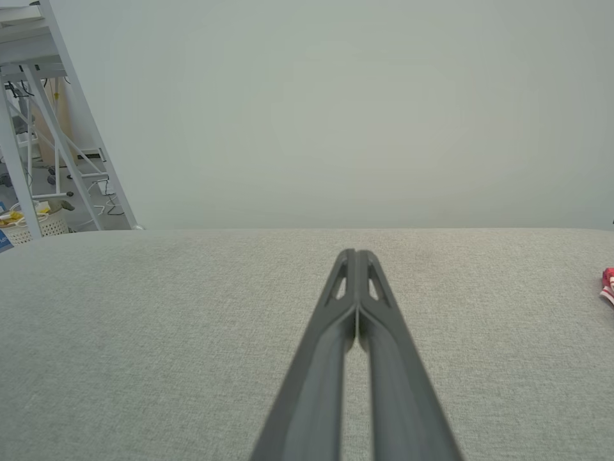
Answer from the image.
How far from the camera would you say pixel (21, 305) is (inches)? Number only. 15.9
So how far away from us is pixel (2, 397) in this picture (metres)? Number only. 0.285
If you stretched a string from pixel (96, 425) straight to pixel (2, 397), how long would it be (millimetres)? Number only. 110
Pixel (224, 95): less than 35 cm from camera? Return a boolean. False
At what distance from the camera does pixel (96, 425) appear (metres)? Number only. 0.247
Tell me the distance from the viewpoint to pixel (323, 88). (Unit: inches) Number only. 23.6
